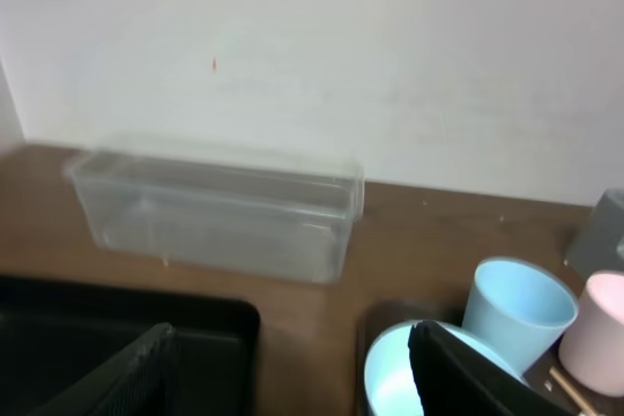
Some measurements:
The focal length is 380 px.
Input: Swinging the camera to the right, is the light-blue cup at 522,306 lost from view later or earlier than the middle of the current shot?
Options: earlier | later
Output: later
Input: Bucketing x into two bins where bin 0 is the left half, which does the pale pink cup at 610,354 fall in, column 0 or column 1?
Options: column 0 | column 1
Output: column 1
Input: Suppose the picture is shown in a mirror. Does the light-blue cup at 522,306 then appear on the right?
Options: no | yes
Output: no
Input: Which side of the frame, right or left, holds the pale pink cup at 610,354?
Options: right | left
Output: right
